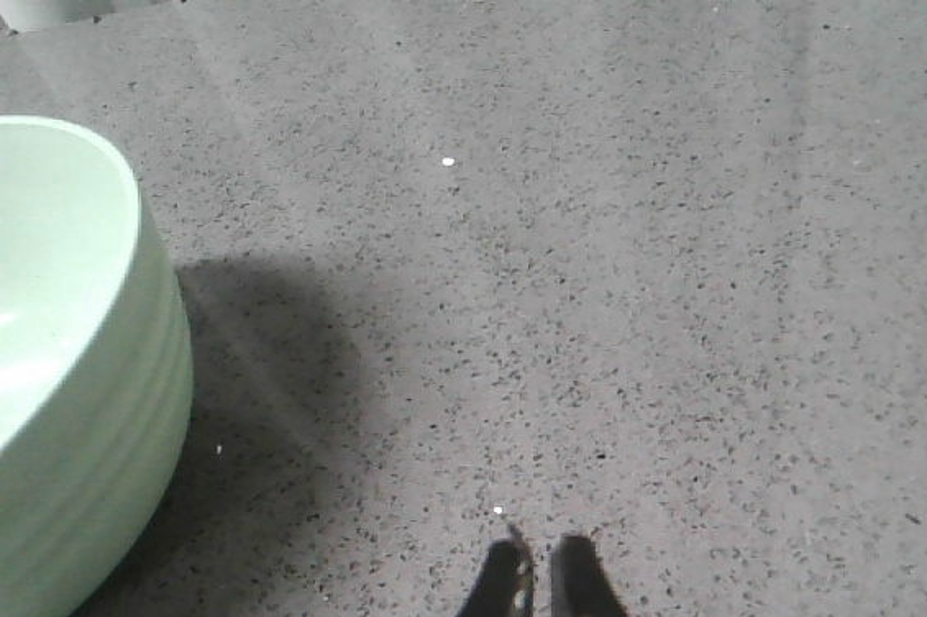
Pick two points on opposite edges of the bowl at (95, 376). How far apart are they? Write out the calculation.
Actual span ≈ 13.1 cm
Edges: (95, 135), (95, 586)
Apparent span = 586 - 135 = 451 px
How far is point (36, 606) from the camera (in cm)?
19.8
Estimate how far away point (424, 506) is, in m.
0.253
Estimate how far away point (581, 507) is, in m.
0.242
